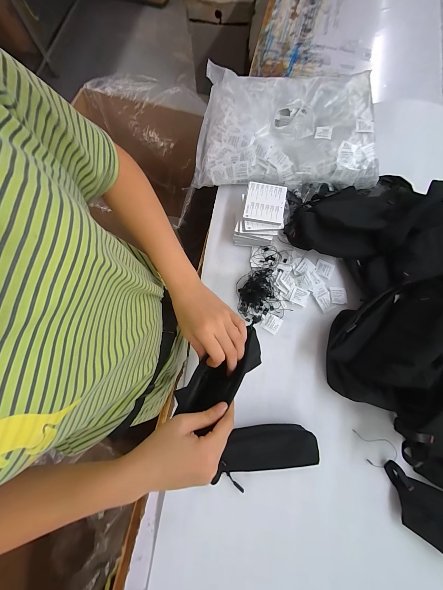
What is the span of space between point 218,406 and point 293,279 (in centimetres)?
36.9

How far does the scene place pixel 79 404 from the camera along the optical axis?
0.210m

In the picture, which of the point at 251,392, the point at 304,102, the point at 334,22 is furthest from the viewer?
the point at 334,22

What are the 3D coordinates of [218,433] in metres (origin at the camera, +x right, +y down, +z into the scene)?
(-0.004, 0.156, 0.263)

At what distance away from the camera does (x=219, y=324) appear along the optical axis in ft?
1.014

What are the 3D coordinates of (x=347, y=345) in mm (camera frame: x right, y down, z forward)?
(254, 101, 472)

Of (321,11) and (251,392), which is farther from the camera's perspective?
(321,11)

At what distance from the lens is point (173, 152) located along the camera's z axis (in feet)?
3.480

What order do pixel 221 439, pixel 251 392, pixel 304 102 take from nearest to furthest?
pixel 221 439, pixel 251 392, pixel 304 102

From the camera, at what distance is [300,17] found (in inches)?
34.41

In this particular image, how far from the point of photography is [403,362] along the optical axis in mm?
394

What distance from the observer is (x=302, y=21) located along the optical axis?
86.5 centimetres

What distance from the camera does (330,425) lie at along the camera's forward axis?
489 millimetres

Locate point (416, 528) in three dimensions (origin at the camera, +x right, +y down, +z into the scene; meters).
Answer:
(0.357, 0.429, 0.430)

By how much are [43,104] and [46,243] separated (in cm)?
13.8

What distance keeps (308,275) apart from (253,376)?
27.2cm

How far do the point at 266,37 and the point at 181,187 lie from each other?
626 millimetres

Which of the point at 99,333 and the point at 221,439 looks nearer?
the point at 99,333

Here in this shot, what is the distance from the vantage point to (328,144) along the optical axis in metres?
0.592

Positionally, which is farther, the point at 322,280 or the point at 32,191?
the point at 322,280

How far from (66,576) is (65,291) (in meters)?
1.205

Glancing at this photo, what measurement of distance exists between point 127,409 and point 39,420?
6.42 inches

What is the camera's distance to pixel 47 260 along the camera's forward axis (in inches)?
6.90
